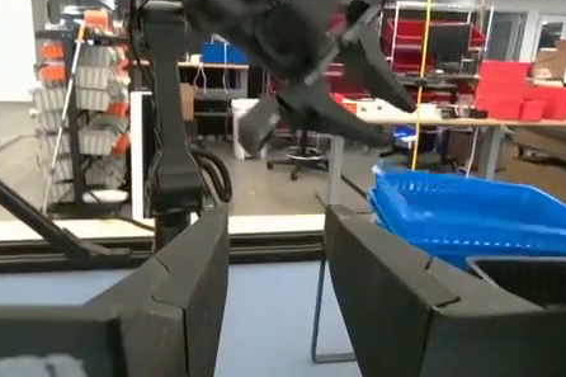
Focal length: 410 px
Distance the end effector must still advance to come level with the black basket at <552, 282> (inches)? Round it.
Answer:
About 5 inches.
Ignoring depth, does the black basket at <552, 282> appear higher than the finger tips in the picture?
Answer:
No.
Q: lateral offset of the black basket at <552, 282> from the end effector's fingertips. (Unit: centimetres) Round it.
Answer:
Looks like 19 centimetres to the right.
